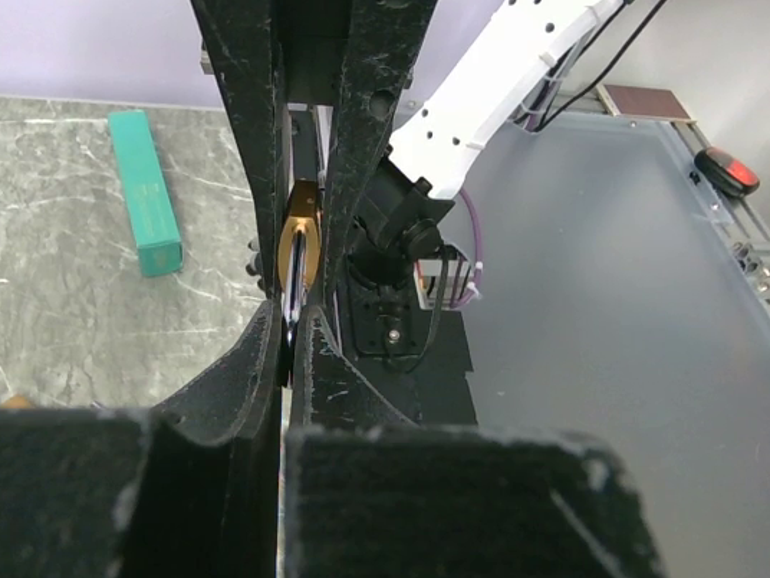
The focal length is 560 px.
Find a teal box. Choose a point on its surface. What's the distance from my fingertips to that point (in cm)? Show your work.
Where the fingertips would meet: pixel (296, 317), depth: about 14.9 cm
Teal box: pixel (155, 232), depth: about 51.9 cm
Forward = object depth - fingertip depth = 51.9 - 14.9 = 37.0 cm
Right of the fingertips: about -14.4 cm
Down from the fingertips: about -3.5 cm
Straight-line distance = sqrt(forward^2 + right^2 + down^2) = sqrt(37.0^2 + (-14.4)^2 + (-3.5)^2) = 39.9 cm
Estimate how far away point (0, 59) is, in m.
0.675
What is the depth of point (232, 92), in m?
0.156
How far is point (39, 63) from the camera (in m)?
0.685
